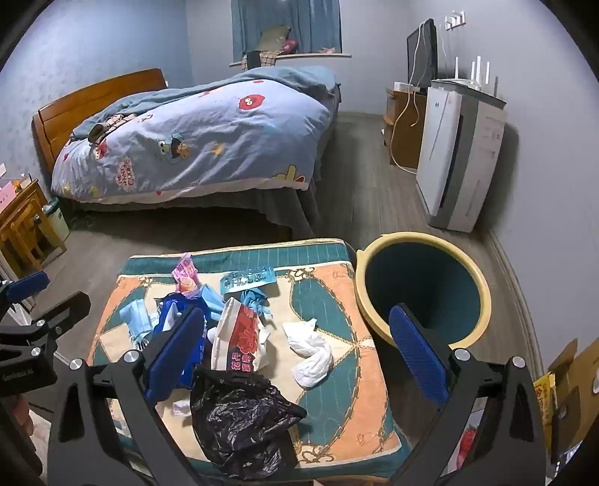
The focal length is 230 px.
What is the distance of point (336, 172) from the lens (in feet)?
4.140

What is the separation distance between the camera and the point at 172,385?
6.8 centimetres

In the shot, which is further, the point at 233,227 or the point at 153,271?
the point at 233,227

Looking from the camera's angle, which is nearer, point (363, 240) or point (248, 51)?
point (363, 240)

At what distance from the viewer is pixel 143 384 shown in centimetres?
5.3

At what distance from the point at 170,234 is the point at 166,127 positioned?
469 mm

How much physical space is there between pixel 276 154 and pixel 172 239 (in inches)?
24.85

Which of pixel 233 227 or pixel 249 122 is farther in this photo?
pixel 233 227

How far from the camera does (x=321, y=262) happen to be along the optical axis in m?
0.423

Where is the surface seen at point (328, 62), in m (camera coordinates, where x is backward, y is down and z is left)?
(-2.218, -2.316, -0.410)

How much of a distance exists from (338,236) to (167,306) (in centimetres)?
66.0

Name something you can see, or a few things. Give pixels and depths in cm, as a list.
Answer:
- duvet [195,138]: 60.7 cm

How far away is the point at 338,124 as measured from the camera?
2.247 meters

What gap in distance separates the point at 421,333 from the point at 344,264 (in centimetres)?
33.5

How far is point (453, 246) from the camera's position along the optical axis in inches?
15.22

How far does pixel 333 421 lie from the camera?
8.62 inches

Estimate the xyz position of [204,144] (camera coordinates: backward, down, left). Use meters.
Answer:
(-0.603, -0.303, 0.274)

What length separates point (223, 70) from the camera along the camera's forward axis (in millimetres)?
2460
